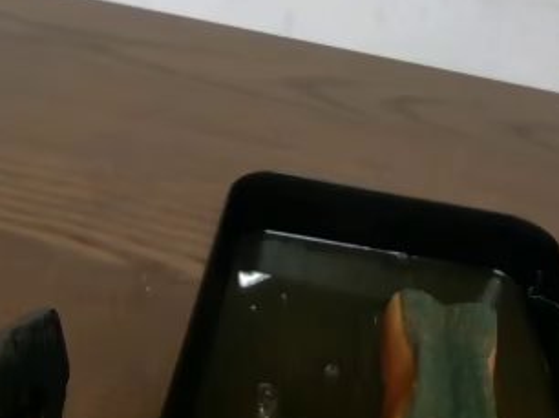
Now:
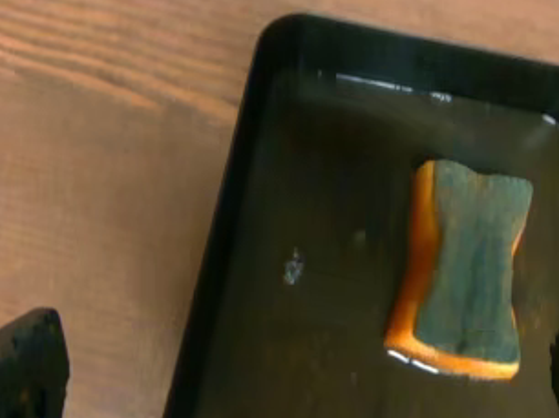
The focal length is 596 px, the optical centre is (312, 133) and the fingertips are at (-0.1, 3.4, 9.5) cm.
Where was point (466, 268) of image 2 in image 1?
[447, 386]
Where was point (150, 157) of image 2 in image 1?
[118, 306]
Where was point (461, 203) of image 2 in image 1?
[431, 323]
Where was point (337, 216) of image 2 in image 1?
[307, 355]
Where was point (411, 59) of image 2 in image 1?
[368, 215]
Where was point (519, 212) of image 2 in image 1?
[488, 331]
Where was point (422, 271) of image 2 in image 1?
[402, 390]
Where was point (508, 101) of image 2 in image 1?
[460, 258]
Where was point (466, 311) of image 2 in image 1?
out of view
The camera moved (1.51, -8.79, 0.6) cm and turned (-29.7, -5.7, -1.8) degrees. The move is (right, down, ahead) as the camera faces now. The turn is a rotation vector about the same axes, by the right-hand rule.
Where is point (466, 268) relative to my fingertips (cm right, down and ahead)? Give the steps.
Match in image 1: (447, 386)
Lens distortion: small
Corrected for the turn = (447, 386) rotated by (29.7, 5.7, 1.8) degrees = (496, 70)
Shift in y = 70 − 268 = -198 px
Pixels from centre = 70 − 133 = -63 px
Depth = (focal length × move down − pixels from centre × move ahead) / shift = (596 × (-8.79) − (-63) × 0.6) / (-198) = (-5238.84 − (-37.8)) / (-198) = -5201.04 / (-198) = 26.3 cm
Right of the camera = (x − centre x) × depth / focal length = (466 − 312) × 26.3 / 596 = 6.8 cm
Down from the camera = (y − centre y) × depth / focal length = (268 − 133) × 26.3 / 596 = 6.0 cm
Offset = (right, down, depth) − fingertips = (6.8, 6.0, 26.3) − (-0.1, 3.4, 9.5) = (6.9, 2.6, 16.8) cm
Between the fingers? no
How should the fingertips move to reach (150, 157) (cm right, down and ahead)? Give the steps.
Match in image 1: (118, 306)
Lens distortion: small
Corrected for the turn = (118, 306) rotated by (29.7, 5.7, 1.8) degrees = (184, -16)
Shift in y = -16 − 157 = -173 px
Pixels from centre = -16 − 133 = -149 px
Depth = (focal length × move down − pixels from centre × move ahead) / shift = (596 × (-8.79) − (-149) × 0.6) / (-173) = (-5238.84 − (-89.4)) / (-173) = -5149.44 / (-173) = 29.8 cm
Right of the camera = (x − centre x) × depth / focal length = (150 − 312) × 29.8 / 596 = -8.1 cm
Down from the camera = (y − centre y) × depth / focal length = (157 − 133) × 29.8 / 596 = 1.2 cm
Offset = (right, down, depth) − fingertips = (-8.1, 1.2, 29.8) − (-0.1, 3.4, 9.5) = (-8.0, -2.2, 20.3) cm
Between the fingers? no
